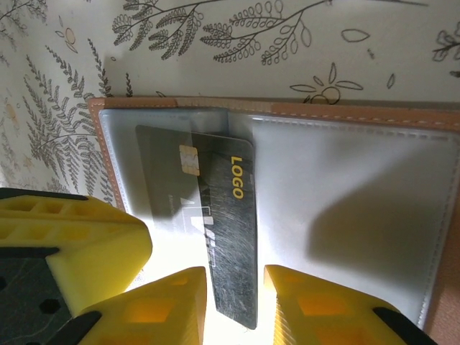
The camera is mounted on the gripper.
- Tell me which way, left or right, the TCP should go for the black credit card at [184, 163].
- Left, no doubt.
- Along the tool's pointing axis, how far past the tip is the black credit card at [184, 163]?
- The black credit card at [184, 163]: 1.1 inches.
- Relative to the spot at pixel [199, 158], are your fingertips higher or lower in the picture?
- The fingertips are lower in the picture.
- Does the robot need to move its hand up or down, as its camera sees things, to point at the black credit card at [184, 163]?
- It has to go up to point at the black credit card at [184, 163].
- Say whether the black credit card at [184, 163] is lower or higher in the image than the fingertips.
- In the image, the black credit card at [184, 163] appears higher than the fingertips.
